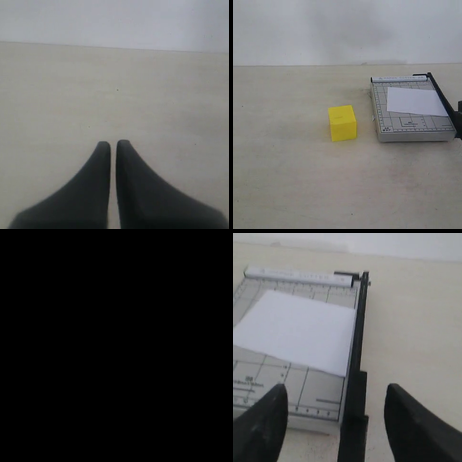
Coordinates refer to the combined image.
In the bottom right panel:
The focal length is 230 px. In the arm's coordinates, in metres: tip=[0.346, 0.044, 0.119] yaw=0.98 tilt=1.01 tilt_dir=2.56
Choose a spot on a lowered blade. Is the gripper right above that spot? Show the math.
Lowered blade: at (358, 328)
Going straight down, the gripper lands at: (336, 455)
Gap right in the picture ~ 0.025 m
Gap up in the picture ~ 0.129 m
Picture right, in the arm's axes = (cos(yaw), sin(yaw)) = (cos(0.98), sin(0.98)) = (0.557, 0.830)
Picture up, in the arm's axes = (-sin(yaw), cos(yaw)) = (-0.830, 0.557)
Move = gap right * picture right + gap up * picture up = 0.025 * (0.557, 0.830) + 0.129 * (-0.830, 0.557) = (-0.093, 0.093) m
Goal = tip + move = (0.346, 0.044) + (-0.093, 0.093) = (0.253, 0.137) m
Distance to move = sqrt((-0.093)**2 + 0.093**2) = 0.132 m
Lined up (within 0.02 m)? 0.132 >= 0.02, so no
